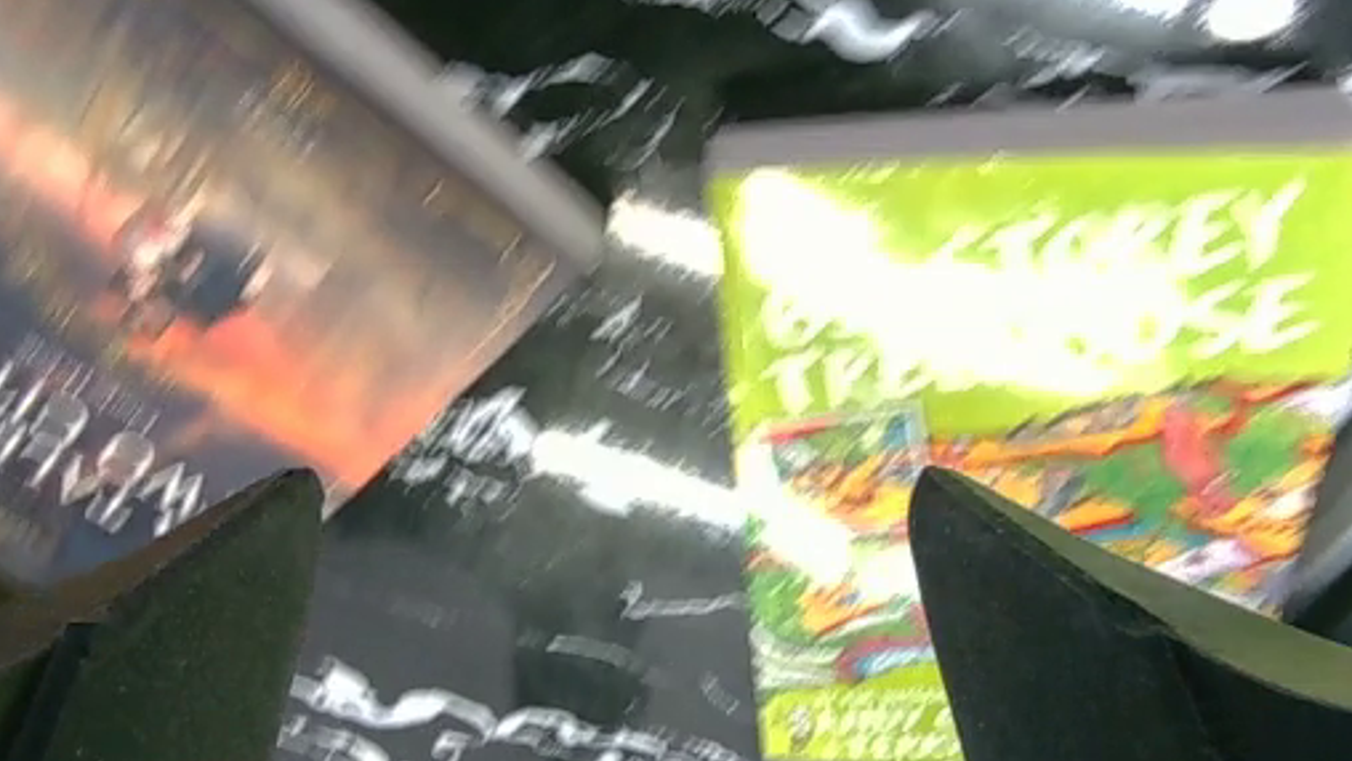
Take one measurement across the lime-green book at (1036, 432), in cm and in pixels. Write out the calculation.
True span ≈ 12.9 cm
Edges: (735, 452), (1330, 414)
Span in the image = √((1330 - 735)² + (452 - 414)²) = 596 px
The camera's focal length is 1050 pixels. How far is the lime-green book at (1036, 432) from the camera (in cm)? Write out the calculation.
Distance from the camera = focal length × true span / span in the image = 1050 × 12.9 / 596 = 22.7 cm
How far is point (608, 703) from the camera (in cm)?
35.3
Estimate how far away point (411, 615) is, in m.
0.341
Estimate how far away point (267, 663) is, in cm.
12.9
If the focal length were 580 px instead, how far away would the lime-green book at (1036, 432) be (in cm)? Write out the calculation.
Distance from the camera = focal length × true span / span in the image = 580 × 12.9 / 596 = 12.6 cm
